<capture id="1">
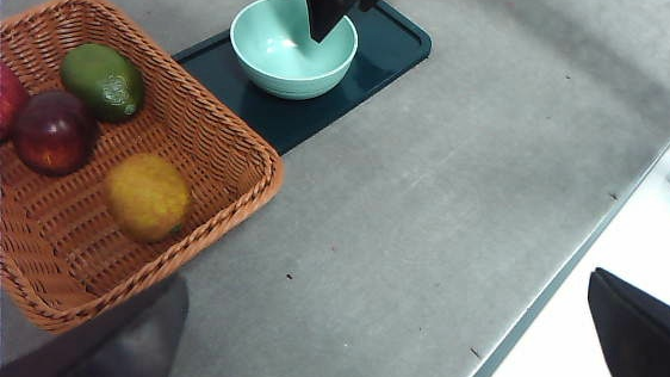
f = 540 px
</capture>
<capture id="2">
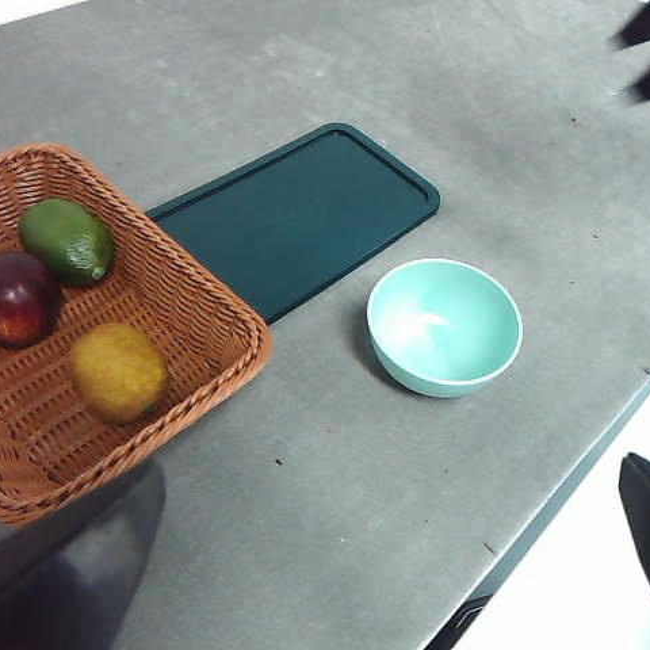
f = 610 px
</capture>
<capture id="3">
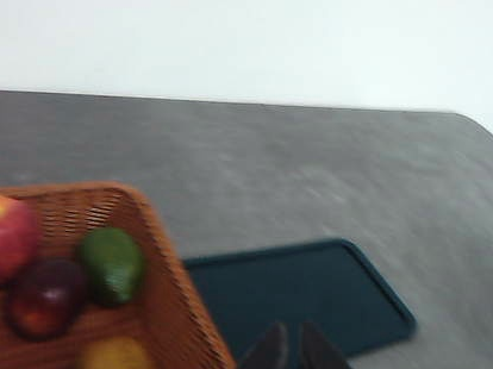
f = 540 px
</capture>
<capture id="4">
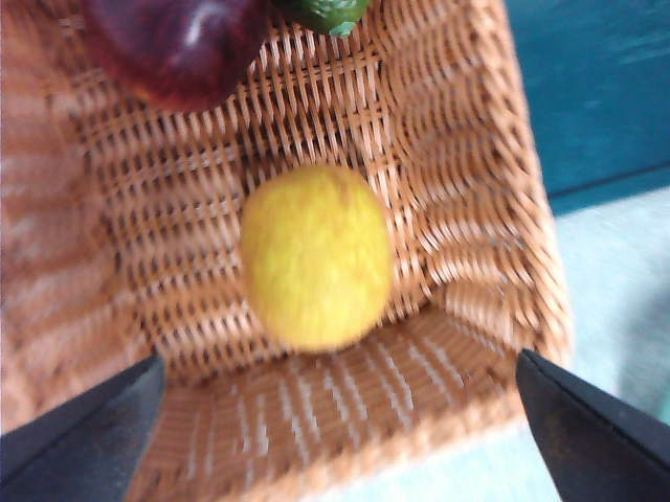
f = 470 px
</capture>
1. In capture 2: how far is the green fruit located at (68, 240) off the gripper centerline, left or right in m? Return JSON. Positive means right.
{"right_m": -0.240}
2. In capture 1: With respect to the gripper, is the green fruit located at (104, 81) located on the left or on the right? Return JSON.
{"result": "left"}
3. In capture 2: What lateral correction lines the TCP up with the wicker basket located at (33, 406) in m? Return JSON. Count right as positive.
{"right_m": -0.250}
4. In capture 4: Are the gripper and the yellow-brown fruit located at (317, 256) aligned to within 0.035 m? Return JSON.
{"result": true}
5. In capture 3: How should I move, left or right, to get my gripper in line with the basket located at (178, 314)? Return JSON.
{"result": "left"}
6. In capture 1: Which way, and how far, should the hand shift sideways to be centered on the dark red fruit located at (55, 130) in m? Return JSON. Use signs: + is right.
{"right_m": -0.257}
